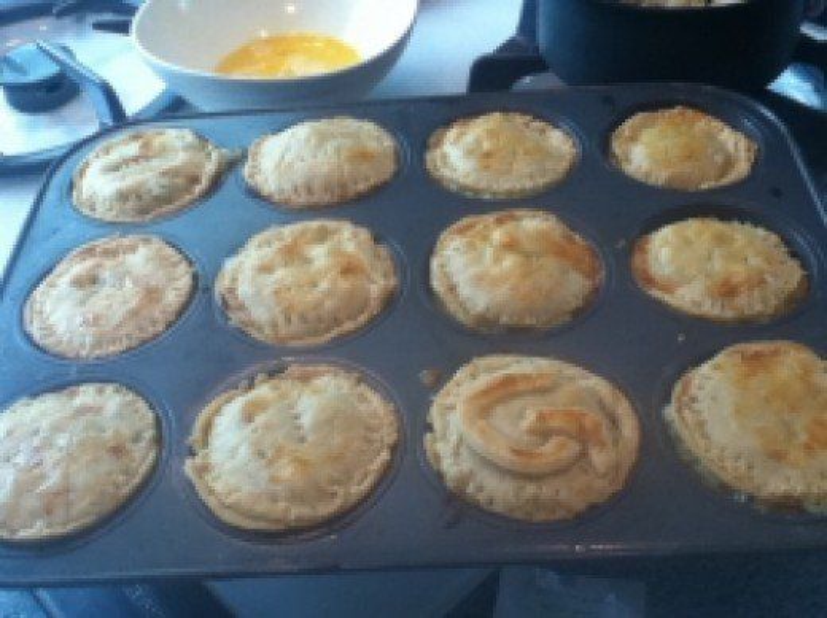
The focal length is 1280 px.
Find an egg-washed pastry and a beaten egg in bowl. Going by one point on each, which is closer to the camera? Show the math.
Egg-washed pastry: pixel (531, 437), depth ≈ 47.2 cm
Beaten egg in bowl: pixel (288, 56), depth ≈ 68.0 cm
Comparison: 47.2 < 68.0
Closer to the camera: egg-washed pastry
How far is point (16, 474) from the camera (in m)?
0.475
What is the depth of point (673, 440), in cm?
46.7
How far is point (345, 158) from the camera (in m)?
0.569
